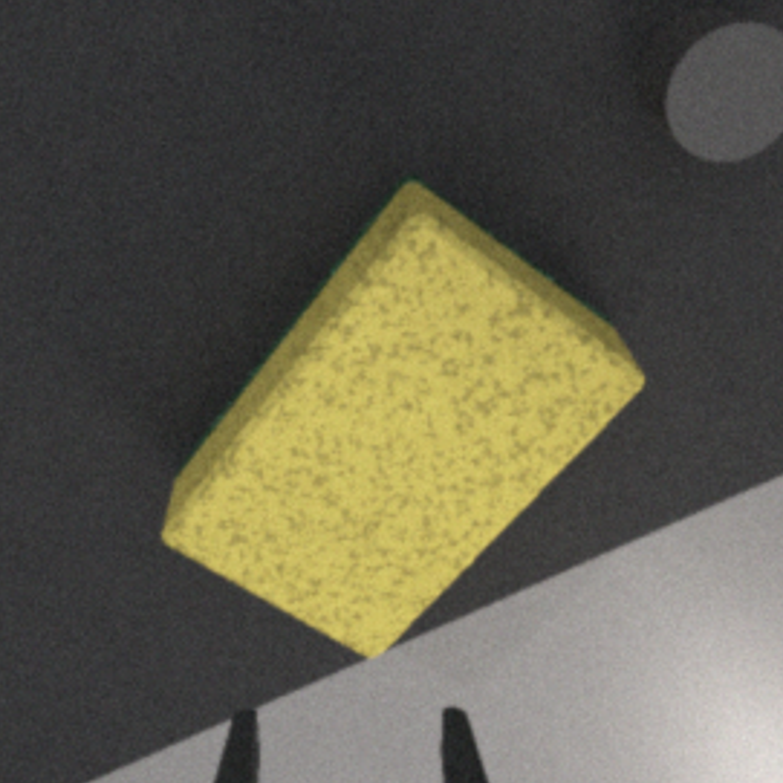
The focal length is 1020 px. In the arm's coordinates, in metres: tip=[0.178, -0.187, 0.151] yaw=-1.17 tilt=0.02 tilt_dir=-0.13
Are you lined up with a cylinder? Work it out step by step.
Cylinder: pixel (720, 85)
Going straight down, the gripper lands at: (342, 399)
Gap right in the image ≈ 0.077 m
Gap up in the image ≈ 0.064 m
Image right, in the arm's axes = (cos(yaw), sin(yaw)) = (cos(-1.17), sin(-1.17)) = (0.390, -0.921)
Image up, in the arm's axes = (-sin(yaw), cos(yaw)) = (0.921, 0.390)
Move = gap right × image right + gap up × image up = 0.077 × (0.390, -0.921) + 0.064 × (0.921, 0.390) = (0.089, -0.046) m
New position = tip + move = (0.178, -0.187) + (0.089, -0.046) = (0.267, -0.233) m
Length of the move = √(0.089² + (-0.046)²) = 0.100 m
Lined up (within 0.02 m)? 0.100 ≥ 0.02, so no
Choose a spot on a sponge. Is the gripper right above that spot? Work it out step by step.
Sponge: pixel (397, 423)
Going straight down, the gripper lands at: (342, 399)
Gap right in the image ≈ 0.013 m
Gap up in the image ≈ -0.006 m
Image right, in the arm's axes = (cos(yaw), sin(yaw)) = (cos(-1.17), sin(-1.17)) = (0.390, -0.921)
Image up, in the arm's axes = (-sin(yaw), cos(yaw)) = (0.921, 0.390)
Move = gap right × image right + gap up × image up = 0.013 × (0.390, -0.921) + (-0.006) × (0.921, 0.390) = (0.000, -0.014) m
New position = tip + move = (0.178, -0.187) + (0.000, -0.014) = (0.178, -0.201) m
Length of the move = √(0.000² + (-0.014)²) = 0.014 m
Lined up (within 0.02 m)? 0.014 < 0.02, so yes
